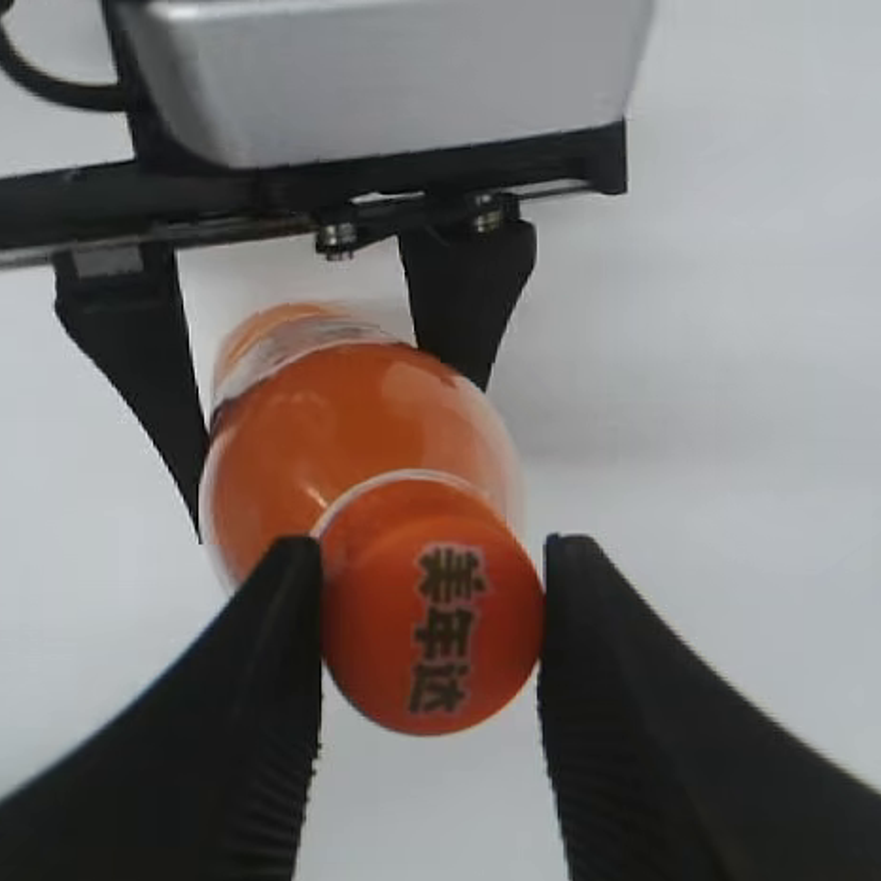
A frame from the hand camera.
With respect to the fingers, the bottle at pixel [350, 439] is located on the left.
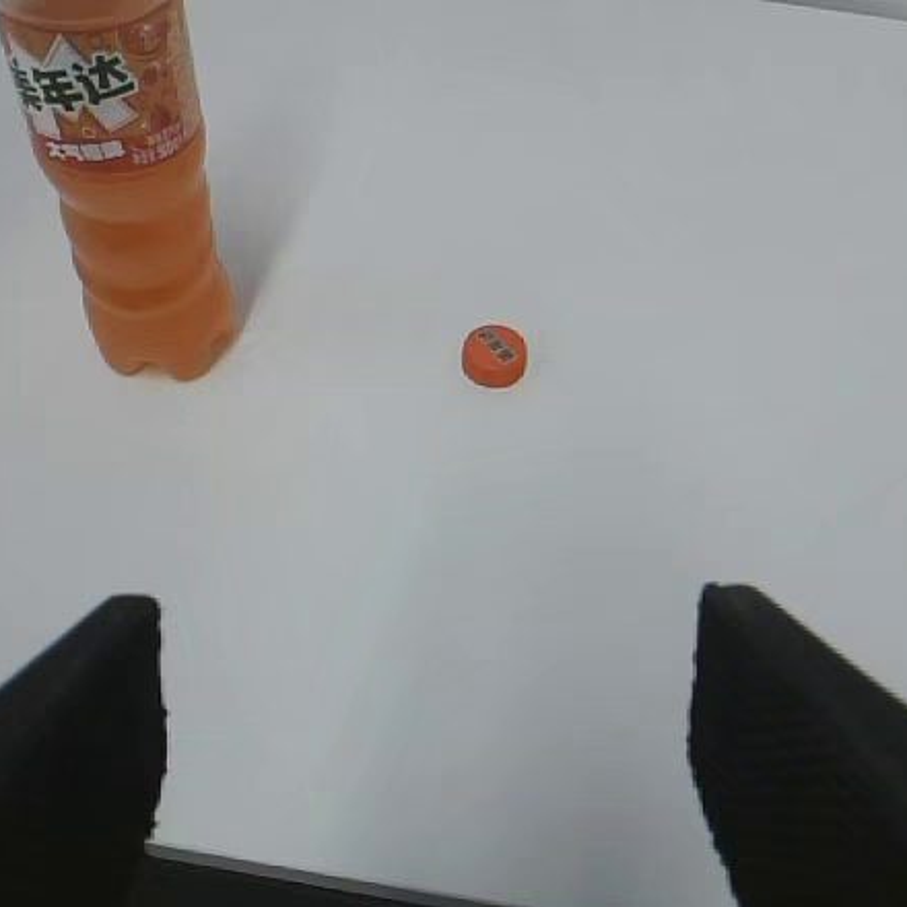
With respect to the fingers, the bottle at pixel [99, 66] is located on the left.
